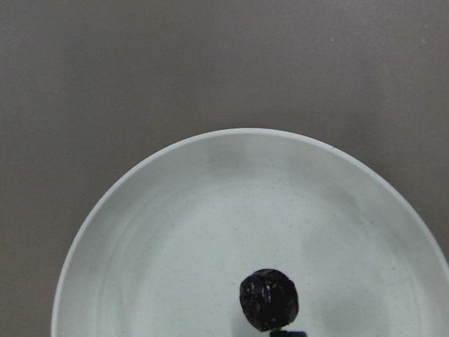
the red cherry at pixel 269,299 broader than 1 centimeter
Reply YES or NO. YES.
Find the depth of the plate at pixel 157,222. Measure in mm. 208 millimeters.
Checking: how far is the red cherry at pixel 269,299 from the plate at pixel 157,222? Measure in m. They're about 0.081 meters apart.
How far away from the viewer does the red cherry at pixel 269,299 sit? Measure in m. The camera is 0.160 meters from the red cherry at pixel 269,299.
